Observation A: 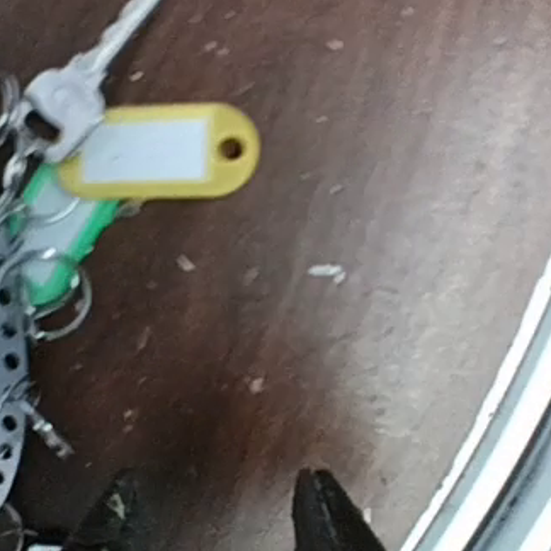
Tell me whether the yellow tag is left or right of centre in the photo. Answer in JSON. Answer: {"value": "left"}
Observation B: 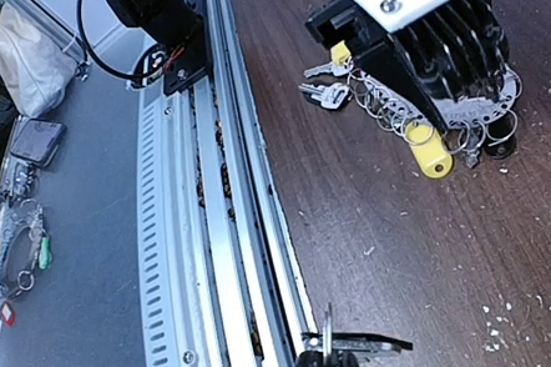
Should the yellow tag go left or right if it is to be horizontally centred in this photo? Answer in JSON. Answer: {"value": "left"}
